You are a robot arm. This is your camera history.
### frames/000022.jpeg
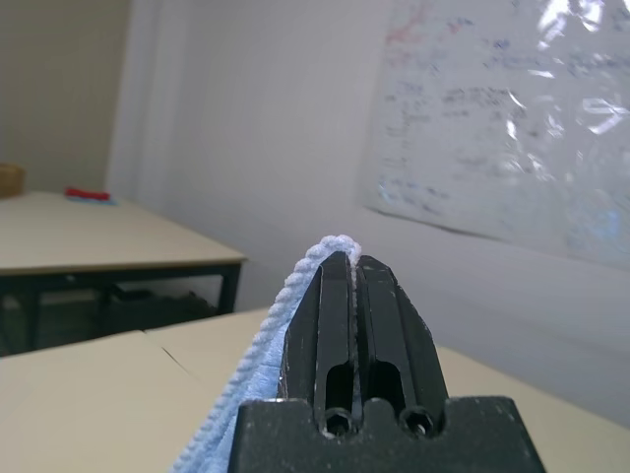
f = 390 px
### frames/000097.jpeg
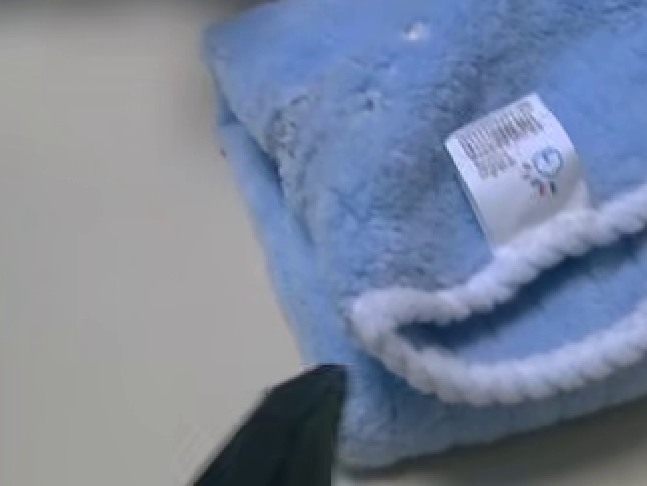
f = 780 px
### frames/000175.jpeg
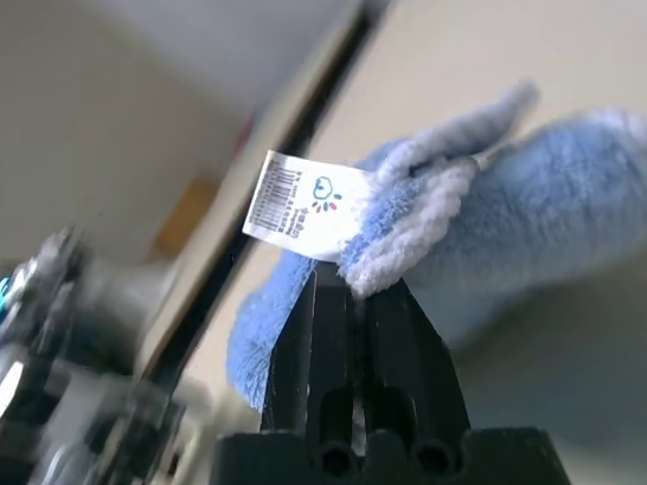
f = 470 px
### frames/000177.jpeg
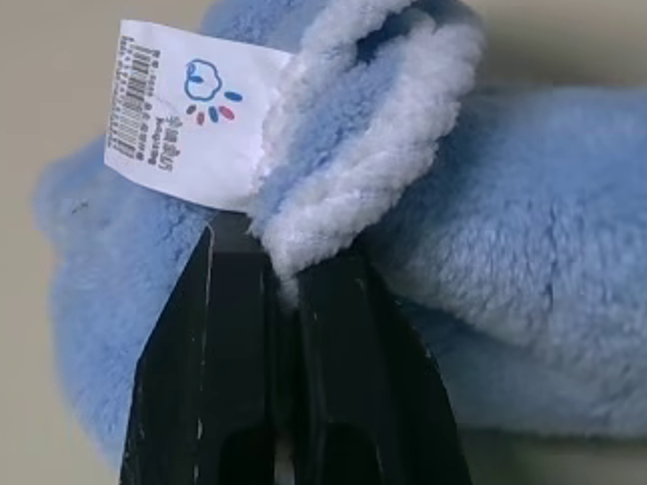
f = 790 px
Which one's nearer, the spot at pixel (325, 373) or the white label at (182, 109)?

the spot at pixel (325, 373)

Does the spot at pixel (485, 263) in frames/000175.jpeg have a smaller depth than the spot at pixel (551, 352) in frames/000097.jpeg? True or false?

true

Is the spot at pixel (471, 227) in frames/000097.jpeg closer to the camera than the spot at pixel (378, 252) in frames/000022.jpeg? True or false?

true

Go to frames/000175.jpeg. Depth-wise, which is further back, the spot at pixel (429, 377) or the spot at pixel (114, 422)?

the spot at pixel (114, 422)

